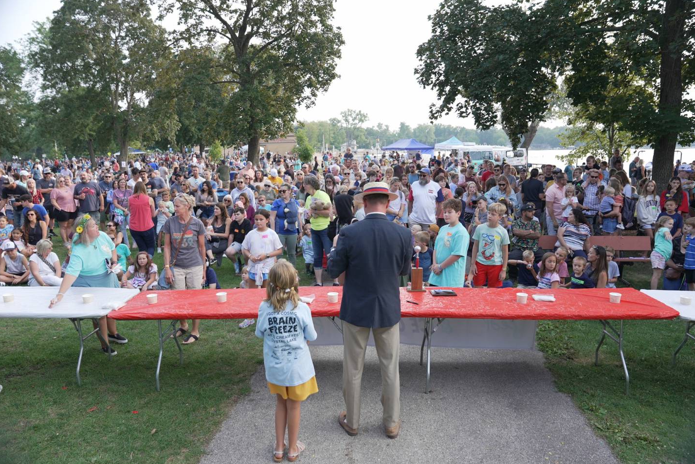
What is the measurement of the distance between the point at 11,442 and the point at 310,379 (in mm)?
2462

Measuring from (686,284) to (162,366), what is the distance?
677cm

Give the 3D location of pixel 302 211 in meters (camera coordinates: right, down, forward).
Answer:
(-0.83, -0.38, 9.26)

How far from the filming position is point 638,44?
9.94m

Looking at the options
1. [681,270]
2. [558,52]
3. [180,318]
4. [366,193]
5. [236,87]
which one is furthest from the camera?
[236,87]

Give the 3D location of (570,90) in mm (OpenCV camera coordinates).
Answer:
(5093, -3237, 11376)

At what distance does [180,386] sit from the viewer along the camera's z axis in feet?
15.6

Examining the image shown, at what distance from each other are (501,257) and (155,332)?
14.3 feet

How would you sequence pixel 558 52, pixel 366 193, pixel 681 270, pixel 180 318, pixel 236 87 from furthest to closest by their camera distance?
pixel 236 87
pixel 558 52
pixel 681 270
pixel 180 318
pixel 366 193

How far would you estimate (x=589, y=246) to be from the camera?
25.0 feet

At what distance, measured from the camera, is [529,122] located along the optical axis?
1242cm

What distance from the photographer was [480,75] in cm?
1131

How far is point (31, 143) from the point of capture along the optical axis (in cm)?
5192

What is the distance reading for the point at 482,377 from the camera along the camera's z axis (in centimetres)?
493

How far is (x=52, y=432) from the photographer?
3993 mm

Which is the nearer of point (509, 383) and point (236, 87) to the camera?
point (509, 383)

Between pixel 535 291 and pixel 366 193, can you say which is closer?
pixel 366 193

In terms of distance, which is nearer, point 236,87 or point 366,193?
point 366,193

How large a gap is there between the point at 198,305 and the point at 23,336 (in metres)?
3.19

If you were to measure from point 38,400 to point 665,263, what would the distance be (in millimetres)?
7919

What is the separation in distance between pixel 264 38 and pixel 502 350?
1623cm

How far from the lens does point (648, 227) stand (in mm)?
8966

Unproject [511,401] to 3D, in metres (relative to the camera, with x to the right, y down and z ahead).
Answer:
(1.46, 1.51, 4.43)
